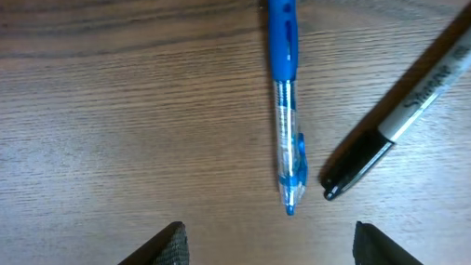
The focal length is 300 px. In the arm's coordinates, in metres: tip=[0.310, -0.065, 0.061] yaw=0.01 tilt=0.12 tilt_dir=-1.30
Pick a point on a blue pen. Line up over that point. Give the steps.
Blue pen: pixel (292, 167)
Going straight down, the gripper lands at: (269, 122)
Gap right in the picture ≈ 0.012 m
Gap up in the picture ≈ -0.023 m
Picture right, in the arm's axes = (cos(yaw), sin(yaw)) = (cos(0.01), sin(0.01)) = (1.000, 0.010)
Picture up, in the arm's axes = (-sin(yaw), cos(yaw)) = (-0.010, 1.000)
Move = gap right · picture right + gap up · picture up = 0.012 · (1.000, 0.010) + (-0.023) · (-0.010, 1.000) = (0.012, -0.023) m
Goal = tip + move = (0.310, -0.065) + (0.012, -0.023) = (0.322, -0.088) m
Length of the move = √(0.012² + (-0.023)²) = 0.026 m
Lined up already (within 0.02 m)? 0.026 ≥ 0.02, so no
